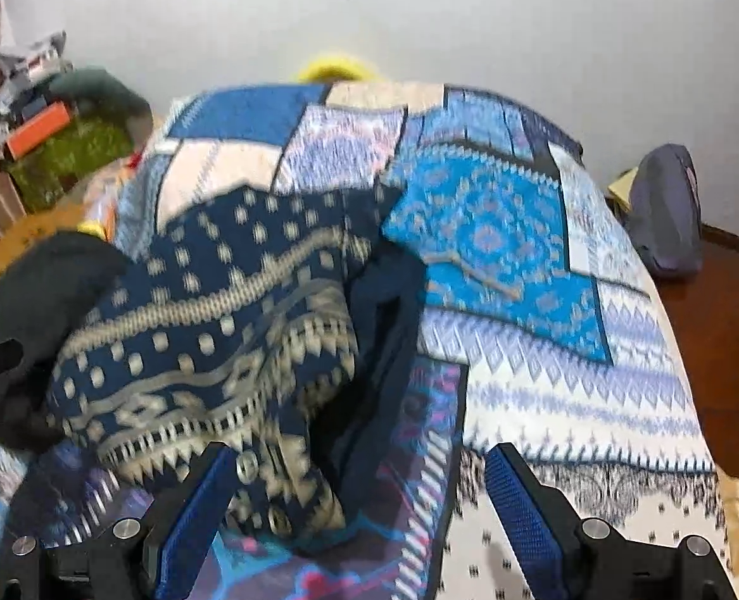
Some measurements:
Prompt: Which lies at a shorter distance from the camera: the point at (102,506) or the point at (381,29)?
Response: Going with the point at (102,506).

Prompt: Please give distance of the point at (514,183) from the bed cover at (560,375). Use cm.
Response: Straight line: 25.9 cm.

